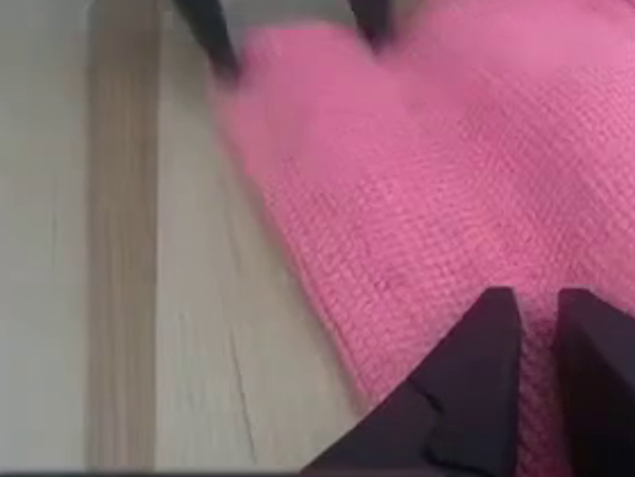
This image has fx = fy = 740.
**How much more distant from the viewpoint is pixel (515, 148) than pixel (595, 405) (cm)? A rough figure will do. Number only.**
5

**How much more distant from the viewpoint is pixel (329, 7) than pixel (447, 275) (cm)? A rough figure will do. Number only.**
7

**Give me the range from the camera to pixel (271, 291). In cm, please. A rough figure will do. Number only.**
12

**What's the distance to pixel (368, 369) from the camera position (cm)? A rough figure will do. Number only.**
11

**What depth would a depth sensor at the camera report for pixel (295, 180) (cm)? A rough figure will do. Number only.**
13

